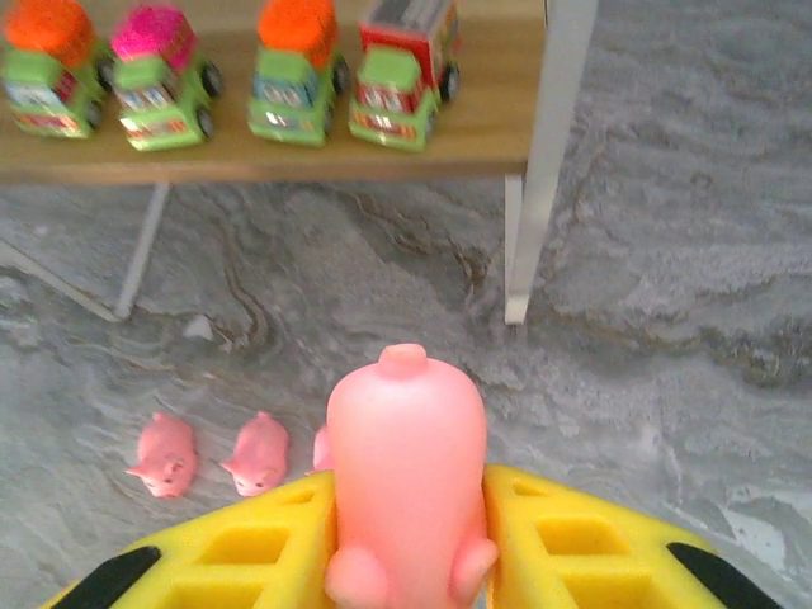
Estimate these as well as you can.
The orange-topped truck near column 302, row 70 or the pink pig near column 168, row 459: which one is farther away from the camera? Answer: the pink pig
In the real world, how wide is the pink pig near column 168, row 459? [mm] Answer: 36 millimeters
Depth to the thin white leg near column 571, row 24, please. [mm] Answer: 128 millimeters
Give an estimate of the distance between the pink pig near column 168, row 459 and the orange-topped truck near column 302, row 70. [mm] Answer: 234 millimeters
